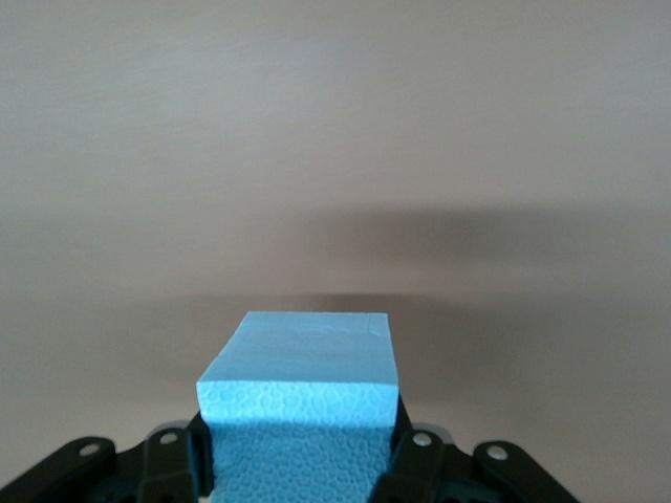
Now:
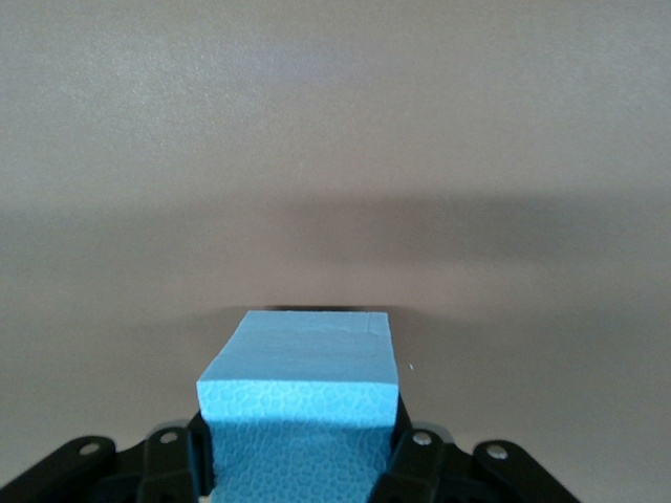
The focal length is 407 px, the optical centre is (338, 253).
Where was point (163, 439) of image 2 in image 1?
on the gripper
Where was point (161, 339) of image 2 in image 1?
[653, 322]
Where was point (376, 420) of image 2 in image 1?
moved
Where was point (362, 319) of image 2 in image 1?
moved
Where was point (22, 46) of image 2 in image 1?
[614, 84]
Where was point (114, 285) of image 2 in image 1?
[627, 277]
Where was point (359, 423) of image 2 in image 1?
moved
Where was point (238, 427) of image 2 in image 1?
moved
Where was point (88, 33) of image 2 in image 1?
out of view
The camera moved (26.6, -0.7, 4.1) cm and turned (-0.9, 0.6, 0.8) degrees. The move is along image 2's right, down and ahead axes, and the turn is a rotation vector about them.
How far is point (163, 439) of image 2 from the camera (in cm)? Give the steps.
Match in image 1: it moves with the camera, so can't triangulate
Depth by eye ≈ 11.3 cm
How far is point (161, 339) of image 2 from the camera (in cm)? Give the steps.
Match in image 1: (653, 322)
Lens distortion: small
With the camera's turn undone = (653, 322) rotated by (0.9, -0.6, -0.8) degrees = (646, 311)
Shift in x = 646 − 161 = 485 px
Pixels from centre = 646 − 338 = 308 px
Depth = (focal length × move right − pixels from centre × move ahead) / shift = (407 × 26.6 − 308 × 4.1) / 485 = (10826.2 − 1262.8) / 485 = 9563.4 / 485 = 19.7 cm
